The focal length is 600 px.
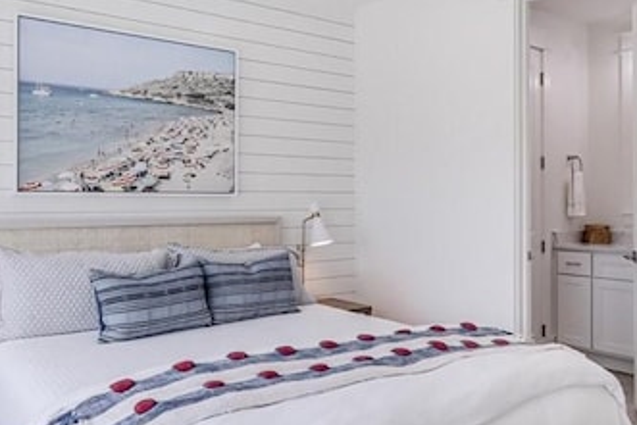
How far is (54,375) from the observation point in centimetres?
203

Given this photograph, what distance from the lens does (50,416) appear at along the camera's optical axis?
162 cm

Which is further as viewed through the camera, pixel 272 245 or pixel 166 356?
pixel 272 245

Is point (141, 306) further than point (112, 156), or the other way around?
point (112, 156)

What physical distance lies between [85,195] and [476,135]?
2388mm

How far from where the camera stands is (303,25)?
14.0 feet

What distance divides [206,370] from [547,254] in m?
3.87

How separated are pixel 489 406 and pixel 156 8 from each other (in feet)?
9.33

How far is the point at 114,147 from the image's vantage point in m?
3.31

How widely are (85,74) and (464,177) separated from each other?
2.39 m

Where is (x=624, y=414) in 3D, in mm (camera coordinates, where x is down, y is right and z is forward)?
(751, 1109, 2463)

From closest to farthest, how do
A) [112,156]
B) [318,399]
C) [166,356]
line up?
[318,399] < [166,356] < [112,156]

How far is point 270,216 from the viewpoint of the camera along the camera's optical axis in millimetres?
4078

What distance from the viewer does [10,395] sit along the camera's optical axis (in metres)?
2.03

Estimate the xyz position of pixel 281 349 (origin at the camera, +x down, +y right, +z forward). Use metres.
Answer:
(0.50, -0.14, 2.21)

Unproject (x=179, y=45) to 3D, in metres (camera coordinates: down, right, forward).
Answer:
(-1.04, -0.87, 3.61)

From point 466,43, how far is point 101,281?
2683 mm

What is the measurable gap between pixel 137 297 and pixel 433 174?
2261 millimetres

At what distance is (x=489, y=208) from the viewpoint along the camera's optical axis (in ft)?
12.6

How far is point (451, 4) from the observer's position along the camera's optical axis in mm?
3995

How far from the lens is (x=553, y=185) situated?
5.17m

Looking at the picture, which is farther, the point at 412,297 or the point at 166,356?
the point at 412,297

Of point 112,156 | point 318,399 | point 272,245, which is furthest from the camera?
point 272,245
